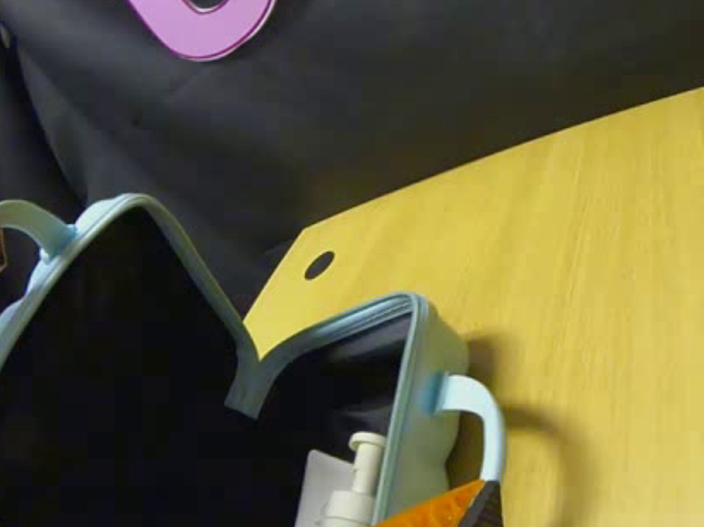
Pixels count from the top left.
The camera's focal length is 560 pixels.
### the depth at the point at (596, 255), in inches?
Around 16.6 in.

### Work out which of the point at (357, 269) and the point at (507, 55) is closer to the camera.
The point at (507, 55) sits closer.

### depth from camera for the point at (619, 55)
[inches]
Its depth is about 21.6 in.

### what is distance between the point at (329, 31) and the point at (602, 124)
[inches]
15.2 in or so.

